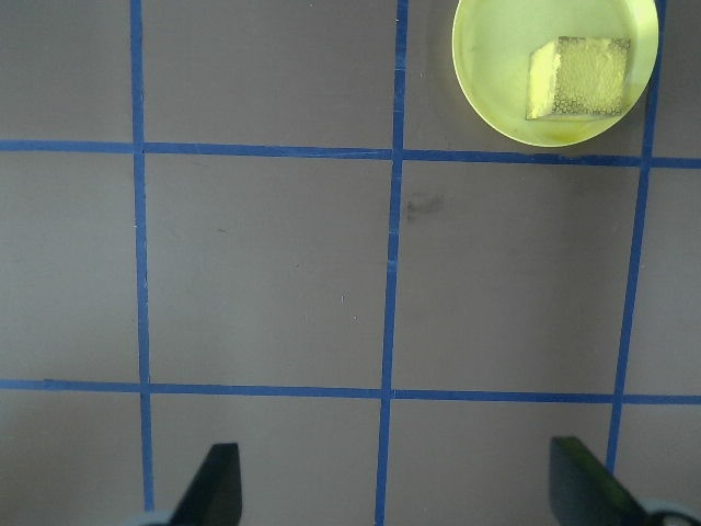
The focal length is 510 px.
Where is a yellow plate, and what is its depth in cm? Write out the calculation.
Pixel: (497, 33)
Edge pixels: (456, 73), (651, 73)
Apparent span = 651 - 456 = 195 px
Actual span ≈ 17.5 cm
Distance = focal length * actual span / apparent span = 510 * 17.5 / 195 = 45.8 cm
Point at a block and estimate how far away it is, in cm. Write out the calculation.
Pixel: (577, 71)
Edge pixels: (529, 77), (623, 80)
Apparent span = sqrt((623 - 529)^2 + (80 - 77)^2) = 94 px
Actual span ≈ 7.7 cm
Distance = focal length * actual span / apparent span = 510 * 7.7 / 94 = 41.8 cm
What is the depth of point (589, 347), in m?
0.512
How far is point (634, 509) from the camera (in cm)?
11.0
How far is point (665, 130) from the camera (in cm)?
47.9
